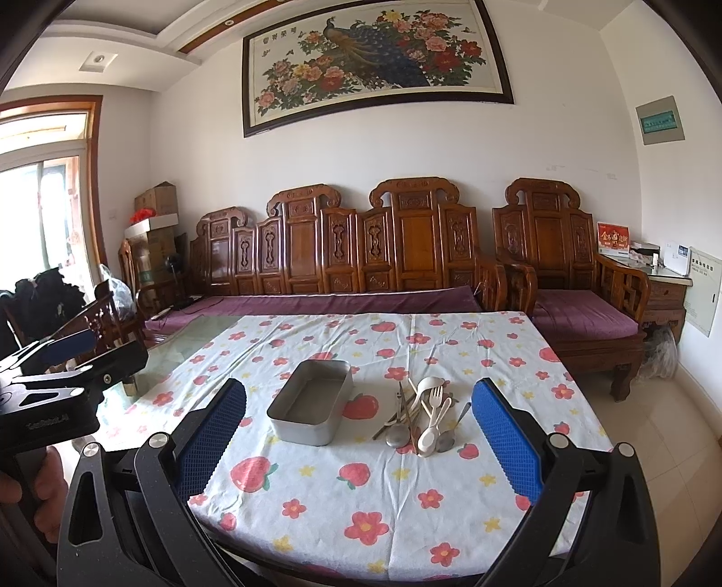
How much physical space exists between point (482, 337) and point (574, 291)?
3.334 feet

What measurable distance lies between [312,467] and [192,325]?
0.950 metres

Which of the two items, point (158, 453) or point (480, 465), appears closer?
point (158, 453)

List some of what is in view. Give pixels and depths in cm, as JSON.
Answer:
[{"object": "empty tin", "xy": [312, 409], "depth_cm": 54.2}]

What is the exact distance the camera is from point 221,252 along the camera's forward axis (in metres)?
1.885

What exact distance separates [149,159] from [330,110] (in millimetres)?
1926

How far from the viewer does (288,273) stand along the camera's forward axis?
175.5 centimetres

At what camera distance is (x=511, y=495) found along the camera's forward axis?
0.287m

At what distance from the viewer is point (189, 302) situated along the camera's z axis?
1.775 meters

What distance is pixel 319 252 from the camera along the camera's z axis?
1.685 metres

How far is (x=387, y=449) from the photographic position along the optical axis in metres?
0.423

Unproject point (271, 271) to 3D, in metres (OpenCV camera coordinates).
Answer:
(-0.587, -0.223, 1.785)

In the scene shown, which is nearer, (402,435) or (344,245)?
(402,435)

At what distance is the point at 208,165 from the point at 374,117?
4.342ft

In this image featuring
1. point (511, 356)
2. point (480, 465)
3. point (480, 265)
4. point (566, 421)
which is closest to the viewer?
point (480, 465)

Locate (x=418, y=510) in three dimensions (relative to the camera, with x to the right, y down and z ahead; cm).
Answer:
(8.2, 28.5, 30.0)

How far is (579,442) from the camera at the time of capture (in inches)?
12.91

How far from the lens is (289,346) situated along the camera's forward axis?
2.708 feet
